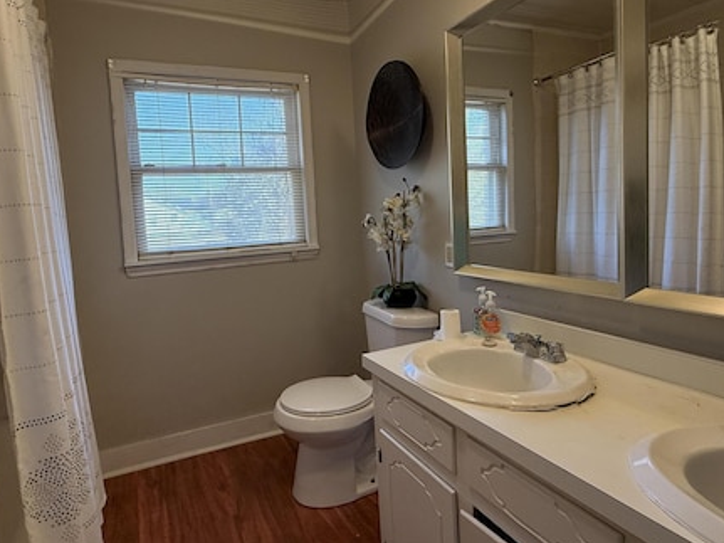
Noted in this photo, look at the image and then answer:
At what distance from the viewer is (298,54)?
7.54ft

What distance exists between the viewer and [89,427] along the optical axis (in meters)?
1.43

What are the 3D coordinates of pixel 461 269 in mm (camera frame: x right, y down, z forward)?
(383, -15, 1774)

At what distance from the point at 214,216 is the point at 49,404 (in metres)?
1.35

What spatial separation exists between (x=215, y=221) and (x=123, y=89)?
2.50 ft

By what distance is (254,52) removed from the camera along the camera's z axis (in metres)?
2.19

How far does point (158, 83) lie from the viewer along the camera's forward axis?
201 cm

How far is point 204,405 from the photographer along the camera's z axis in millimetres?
2322

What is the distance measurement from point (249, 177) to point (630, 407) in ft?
6.26

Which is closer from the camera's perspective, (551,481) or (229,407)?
(551,481)

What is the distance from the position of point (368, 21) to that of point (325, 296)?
1.52 m

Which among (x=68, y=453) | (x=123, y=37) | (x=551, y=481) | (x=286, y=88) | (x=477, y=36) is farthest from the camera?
(x=286, y=88)

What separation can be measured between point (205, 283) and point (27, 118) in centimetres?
129

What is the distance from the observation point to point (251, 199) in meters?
2.31

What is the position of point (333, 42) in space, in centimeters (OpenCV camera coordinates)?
(-17, -130, 238)

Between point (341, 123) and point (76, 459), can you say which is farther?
point (341, 123)

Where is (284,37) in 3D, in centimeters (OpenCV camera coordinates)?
(-43, -127, 225)

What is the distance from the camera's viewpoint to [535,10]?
1.41 m

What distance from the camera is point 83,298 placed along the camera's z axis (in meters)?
1.98

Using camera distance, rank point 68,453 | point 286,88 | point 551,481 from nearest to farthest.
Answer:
point 551,481 < point 68,453 < point 286,88

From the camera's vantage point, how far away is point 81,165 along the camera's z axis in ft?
6.24

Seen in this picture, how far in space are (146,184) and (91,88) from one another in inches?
19.5

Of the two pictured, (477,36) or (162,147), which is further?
(162,147)
